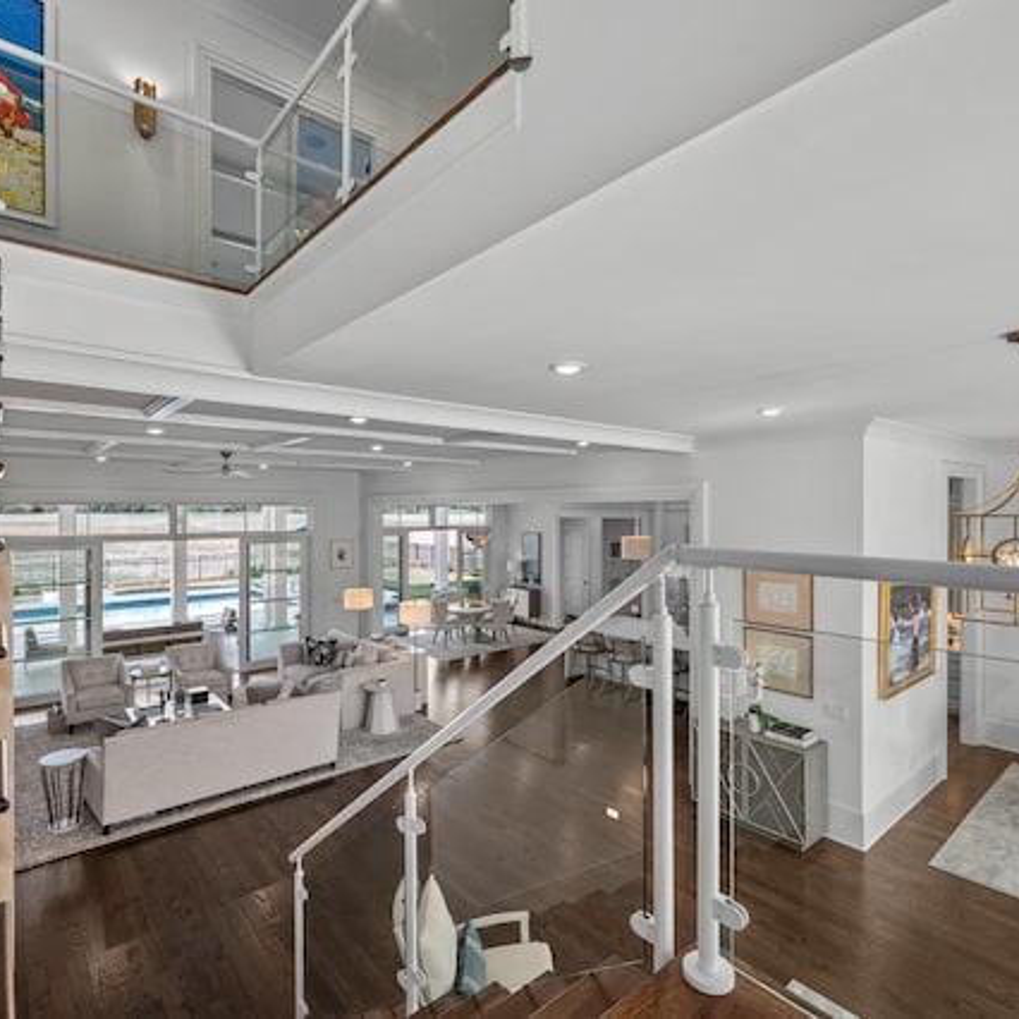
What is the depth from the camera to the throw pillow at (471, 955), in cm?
252.7
